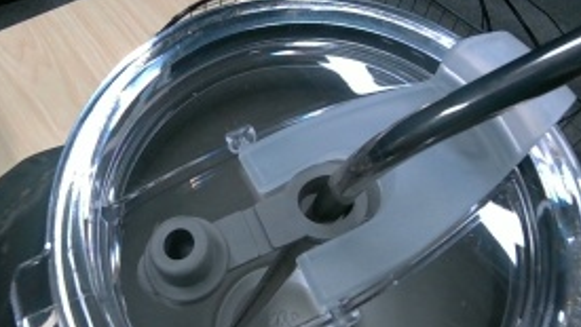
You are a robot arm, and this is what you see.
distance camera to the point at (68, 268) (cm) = 6.9
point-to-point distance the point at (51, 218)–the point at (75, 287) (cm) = 1.1
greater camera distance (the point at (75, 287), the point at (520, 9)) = point at (520, 9)
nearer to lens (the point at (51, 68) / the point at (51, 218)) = point at (51, 218)
